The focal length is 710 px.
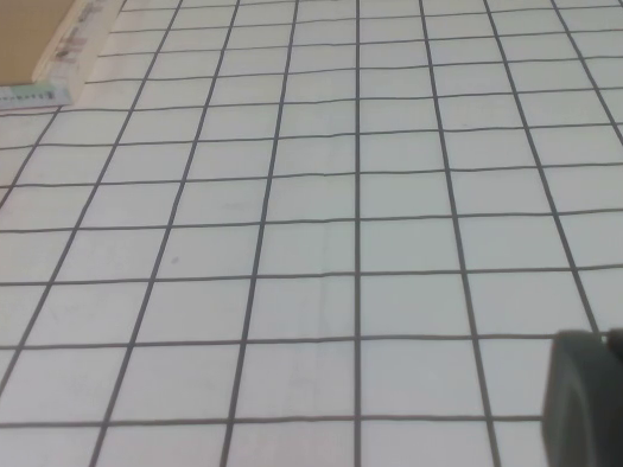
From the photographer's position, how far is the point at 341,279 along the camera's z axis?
0.326 meters

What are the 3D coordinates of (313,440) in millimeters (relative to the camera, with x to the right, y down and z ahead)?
(1, 76, 261)

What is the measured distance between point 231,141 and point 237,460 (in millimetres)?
215

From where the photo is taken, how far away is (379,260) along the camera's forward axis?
1.095ft

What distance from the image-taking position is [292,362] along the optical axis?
291 millimetres

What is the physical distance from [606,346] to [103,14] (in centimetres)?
50.2

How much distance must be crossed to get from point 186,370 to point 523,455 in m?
0.134

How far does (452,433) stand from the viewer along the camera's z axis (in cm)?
25.8

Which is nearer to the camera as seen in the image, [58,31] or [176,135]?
[176,135]

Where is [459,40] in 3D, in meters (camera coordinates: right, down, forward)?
(0.102, -0.133, 0.495)

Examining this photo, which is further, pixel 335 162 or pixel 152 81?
pixel 152 81

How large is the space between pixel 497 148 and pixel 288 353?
0.178 metres

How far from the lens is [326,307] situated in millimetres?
313

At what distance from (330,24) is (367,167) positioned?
0.185 meters

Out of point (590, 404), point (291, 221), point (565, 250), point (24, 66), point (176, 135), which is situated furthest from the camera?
point (24, 66)

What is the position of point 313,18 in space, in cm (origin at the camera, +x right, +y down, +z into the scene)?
(0.2, -16.2, 54.2)

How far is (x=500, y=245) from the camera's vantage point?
333 millimetres

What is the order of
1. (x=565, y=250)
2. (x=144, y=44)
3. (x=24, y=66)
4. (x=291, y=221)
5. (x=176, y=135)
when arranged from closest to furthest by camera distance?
1. (x=565, y=250)
2. (x=291, y=221)
3. (x=176, y=135)
4. (x=24, y=66)
5. (x=144, y=44)

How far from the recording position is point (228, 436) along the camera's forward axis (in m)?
0.266

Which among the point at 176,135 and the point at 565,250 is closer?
the point at 565,250

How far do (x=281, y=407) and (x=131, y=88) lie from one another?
287 millimetres

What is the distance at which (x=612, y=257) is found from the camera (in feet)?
1.050

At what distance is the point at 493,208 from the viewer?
1.166ft
